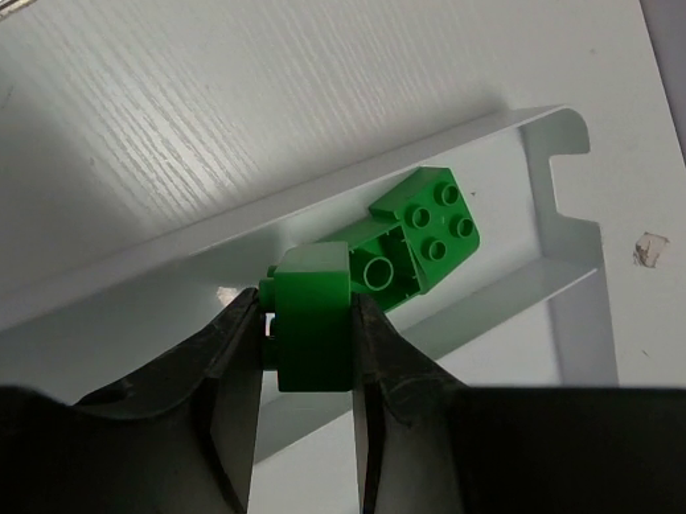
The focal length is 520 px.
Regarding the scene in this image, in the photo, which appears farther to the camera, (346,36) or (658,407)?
(346,36)

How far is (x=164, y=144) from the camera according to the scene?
0.577 feet

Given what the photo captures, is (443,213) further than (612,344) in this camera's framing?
No

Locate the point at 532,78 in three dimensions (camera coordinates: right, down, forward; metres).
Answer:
(0.091, -0.086, 0.248)

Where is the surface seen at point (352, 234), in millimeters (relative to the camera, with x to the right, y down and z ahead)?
(3, -9, 203)

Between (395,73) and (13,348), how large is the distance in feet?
0.568

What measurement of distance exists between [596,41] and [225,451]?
0.274 metres

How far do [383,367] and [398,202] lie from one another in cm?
12.4

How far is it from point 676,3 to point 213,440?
311 millimetres

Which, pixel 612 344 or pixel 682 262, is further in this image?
pixel 682 262

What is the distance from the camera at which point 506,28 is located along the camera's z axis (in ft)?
0.775

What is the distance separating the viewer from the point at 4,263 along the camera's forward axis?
16.0cm

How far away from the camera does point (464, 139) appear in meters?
0.209

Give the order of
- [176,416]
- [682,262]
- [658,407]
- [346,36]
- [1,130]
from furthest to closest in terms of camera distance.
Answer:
[682,262]
[346,36]
[1,130]
[176,416]
[658,407]

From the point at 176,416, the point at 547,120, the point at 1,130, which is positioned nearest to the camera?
the point at 176,416

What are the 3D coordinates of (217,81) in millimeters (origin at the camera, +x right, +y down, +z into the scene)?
(-44, -62, 181)

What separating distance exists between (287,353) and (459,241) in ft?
0.364

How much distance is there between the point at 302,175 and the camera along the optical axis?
0.659ft

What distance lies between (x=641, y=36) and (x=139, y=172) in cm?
27.1

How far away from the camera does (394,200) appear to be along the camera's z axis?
8.18 inches

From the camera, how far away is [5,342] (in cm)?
16.2

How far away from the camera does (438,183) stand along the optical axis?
0.683ft

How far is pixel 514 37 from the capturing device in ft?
0.784
